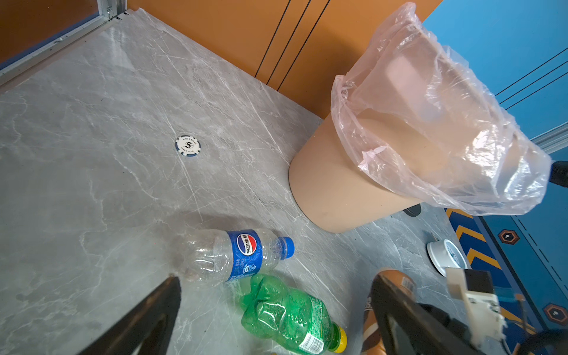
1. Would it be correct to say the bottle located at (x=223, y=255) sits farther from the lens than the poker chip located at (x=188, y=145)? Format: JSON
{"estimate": "no"}
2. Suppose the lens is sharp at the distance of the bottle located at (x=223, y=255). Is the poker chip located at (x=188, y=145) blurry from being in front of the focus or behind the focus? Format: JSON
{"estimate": "behind the focus"}
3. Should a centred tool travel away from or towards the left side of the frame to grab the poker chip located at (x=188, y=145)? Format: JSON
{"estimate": "towards"}
